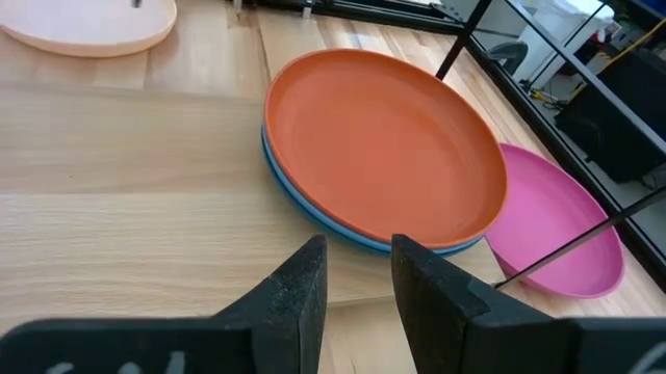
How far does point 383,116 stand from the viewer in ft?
0.975

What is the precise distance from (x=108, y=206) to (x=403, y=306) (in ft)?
0.647

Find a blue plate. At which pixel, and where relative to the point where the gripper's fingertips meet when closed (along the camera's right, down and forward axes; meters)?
(313,213), offset (-0.022, -0.003, 0.104)

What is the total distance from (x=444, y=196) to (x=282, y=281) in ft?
0.660

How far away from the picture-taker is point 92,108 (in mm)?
251

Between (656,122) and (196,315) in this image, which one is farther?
(656,122)

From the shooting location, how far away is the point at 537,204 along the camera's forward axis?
0.393 metres

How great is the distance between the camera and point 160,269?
0.193 meters

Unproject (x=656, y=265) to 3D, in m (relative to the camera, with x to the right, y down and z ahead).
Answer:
(0.366, 0.087, 0.378)

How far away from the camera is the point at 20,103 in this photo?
234mm

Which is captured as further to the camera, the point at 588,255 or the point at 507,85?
the point at 507,85

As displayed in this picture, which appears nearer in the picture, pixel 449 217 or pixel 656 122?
pixel 449 217

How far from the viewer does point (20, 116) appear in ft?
0.744

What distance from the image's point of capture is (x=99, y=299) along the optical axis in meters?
0.175

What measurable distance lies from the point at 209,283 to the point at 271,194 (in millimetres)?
78

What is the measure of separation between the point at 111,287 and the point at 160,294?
0.025m

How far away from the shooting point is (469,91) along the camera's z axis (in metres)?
0.532

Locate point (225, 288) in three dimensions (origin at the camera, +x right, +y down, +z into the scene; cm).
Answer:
(-6.2, 5.8, 19.6)
